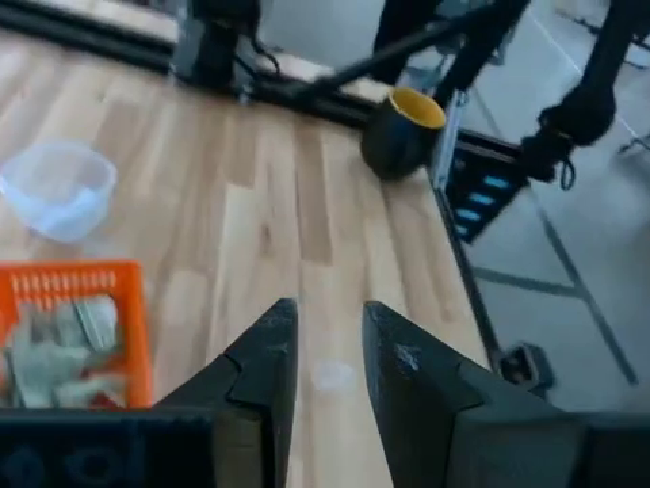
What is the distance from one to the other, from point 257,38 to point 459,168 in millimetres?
403

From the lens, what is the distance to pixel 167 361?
364mm

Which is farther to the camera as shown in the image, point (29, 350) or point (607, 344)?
point (607, 344)

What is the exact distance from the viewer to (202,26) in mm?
594

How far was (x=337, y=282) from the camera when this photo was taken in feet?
1.612

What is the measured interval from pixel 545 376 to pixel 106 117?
57.1 centimetres

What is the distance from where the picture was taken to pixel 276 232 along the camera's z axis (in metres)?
0.507

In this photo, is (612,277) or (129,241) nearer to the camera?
(129,241)

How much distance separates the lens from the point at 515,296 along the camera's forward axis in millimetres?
1980

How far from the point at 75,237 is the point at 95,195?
0.052 meters

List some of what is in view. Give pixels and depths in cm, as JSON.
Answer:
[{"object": "bin", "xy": [62, 338], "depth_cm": 32.3}]

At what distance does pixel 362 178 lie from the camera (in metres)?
0.637

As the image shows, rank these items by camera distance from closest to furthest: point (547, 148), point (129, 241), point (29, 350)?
1. point (29, 350)
2. point (129, 241)
3. point (547, 148)

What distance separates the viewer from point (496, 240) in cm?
217.7

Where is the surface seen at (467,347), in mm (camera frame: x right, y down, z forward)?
(159, 116, 501)

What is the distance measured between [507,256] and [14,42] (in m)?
2.045

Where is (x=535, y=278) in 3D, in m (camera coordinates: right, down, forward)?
(0.974, 0.161, 2.098)

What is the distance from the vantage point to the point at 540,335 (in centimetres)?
187.3
